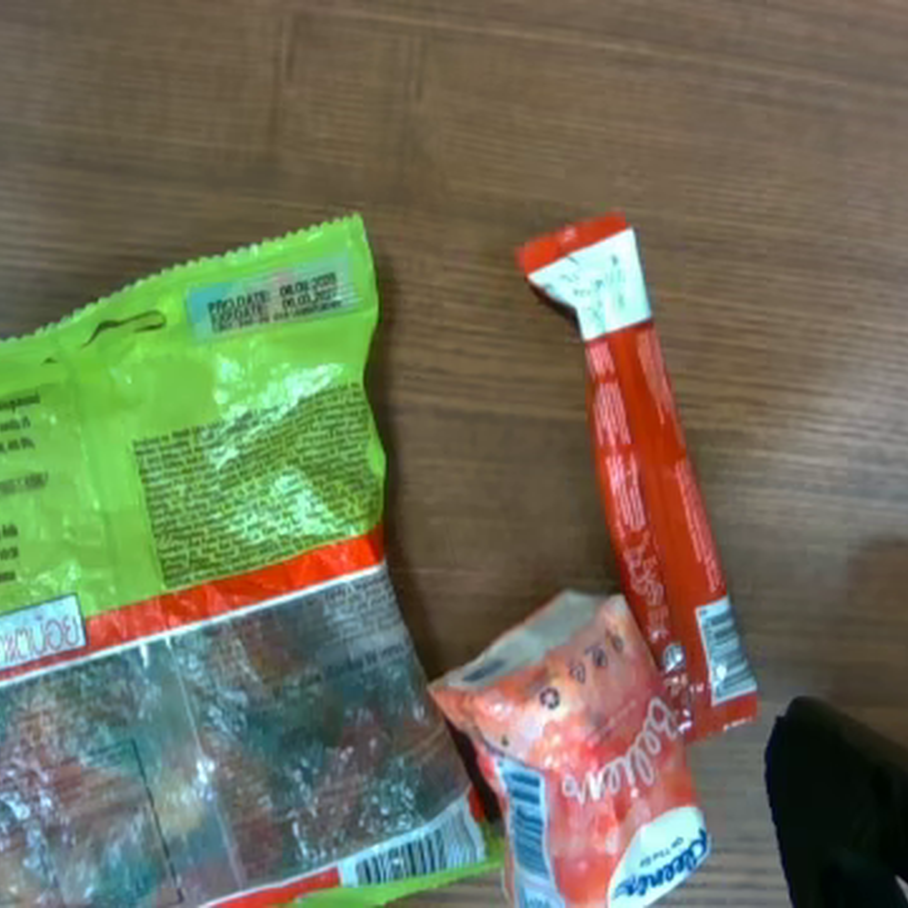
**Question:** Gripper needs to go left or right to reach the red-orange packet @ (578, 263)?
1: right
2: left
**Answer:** 1

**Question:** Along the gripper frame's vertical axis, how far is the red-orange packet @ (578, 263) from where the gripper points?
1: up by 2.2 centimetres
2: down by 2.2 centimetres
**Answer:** 1

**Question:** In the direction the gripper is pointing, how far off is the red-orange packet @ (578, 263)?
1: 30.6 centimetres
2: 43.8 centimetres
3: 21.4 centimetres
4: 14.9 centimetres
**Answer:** 4

